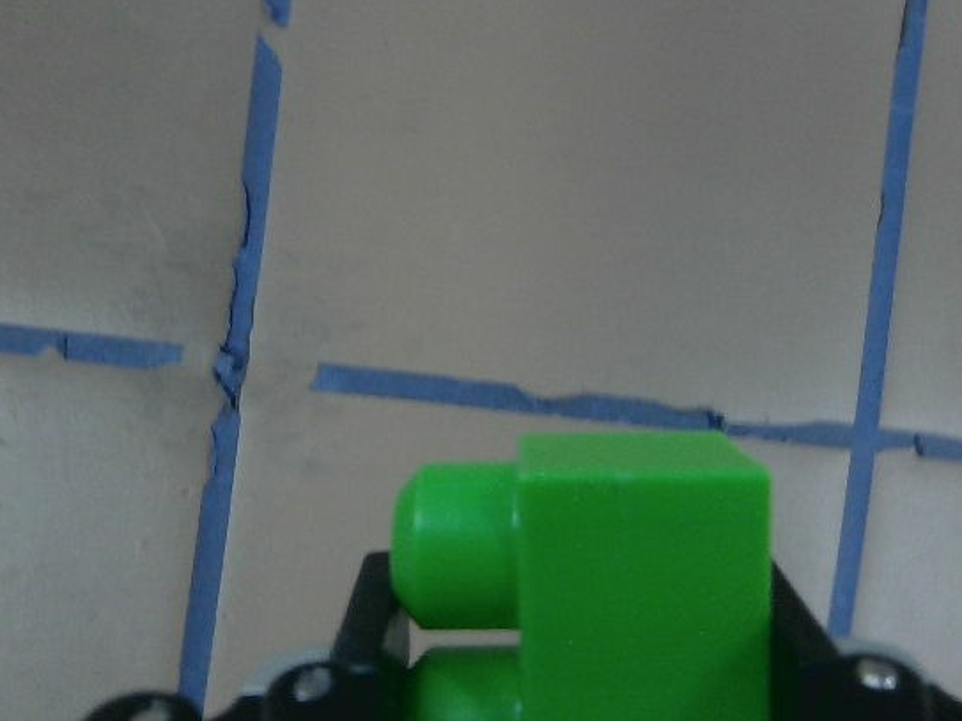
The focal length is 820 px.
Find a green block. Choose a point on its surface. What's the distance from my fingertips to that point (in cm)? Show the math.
Where the fingertips would meet: pixel (565, 592), depth ≈ 16.0 cm
Green block: pixel (617, 548), depth ≈ 12.8 cm
Ahead = object depth - fingertip depth = 12.8 - 16.0 = -3.2 cm
Right of the fingertips ≈ 0.6 cm
Down from the fingertips ≈ -1.8 cm
Total distance = √(ahead² + right² + down²) = √((-3.2)² + 0.6² + (-1.8)²) = 3.7 cm
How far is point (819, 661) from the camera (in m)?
0.113
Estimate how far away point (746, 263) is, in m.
0.310
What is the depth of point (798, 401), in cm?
31.4
